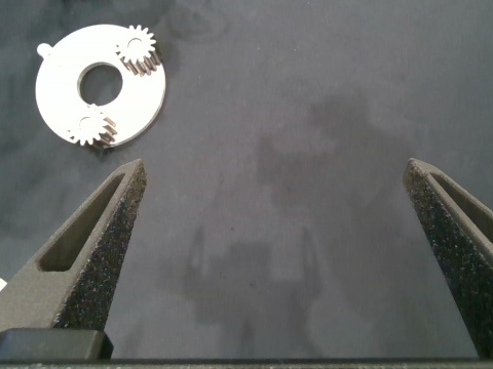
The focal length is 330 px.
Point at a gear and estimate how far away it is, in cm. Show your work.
Pixel: (135, 51)
Endpoints: (125, 65), (152, 39)
Size in pixels = sqrt((152 - 125)^2 + (65 - 39)^2) = 37 px
Actual size ≈ 3.9 cm
Distance = focal length * actual size / size in pixels = 330 * 3.9 / 37 = 34.8 cm
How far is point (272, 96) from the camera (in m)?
0.356
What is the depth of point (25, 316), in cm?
6.6
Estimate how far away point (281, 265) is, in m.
0.331
